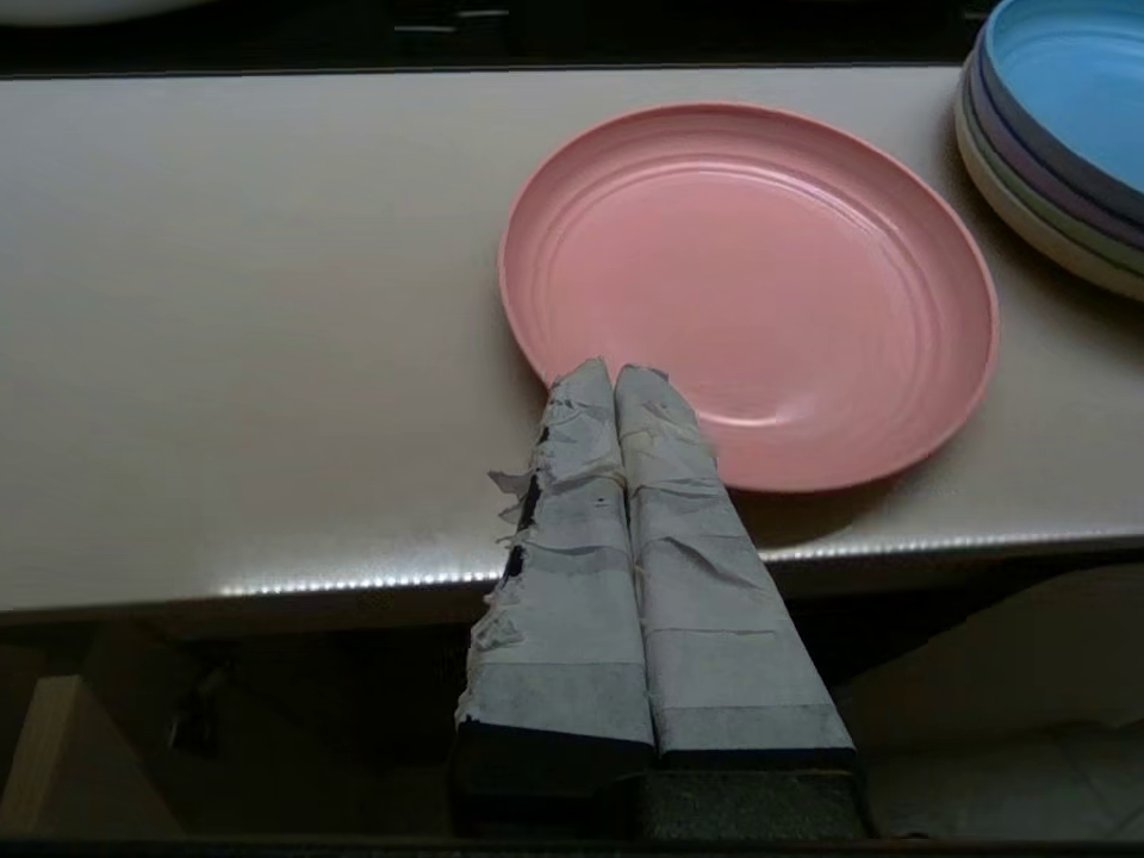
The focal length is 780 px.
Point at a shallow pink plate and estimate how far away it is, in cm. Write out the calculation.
Position in the image: (750, 286)
Endpoints: (538, 169), (972, 411)
Size in pixels = sqrt((972 - 538)**2 + (411 - 169)**2) = 497 px
Physical size ~ 19.9 cm
Distance = focal length * physical size / size in pixels = 780 * 19.9 / 497 = 31.2 cm
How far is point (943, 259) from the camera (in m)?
0.333
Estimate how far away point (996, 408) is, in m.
0.320
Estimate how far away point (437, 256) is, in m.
0.345
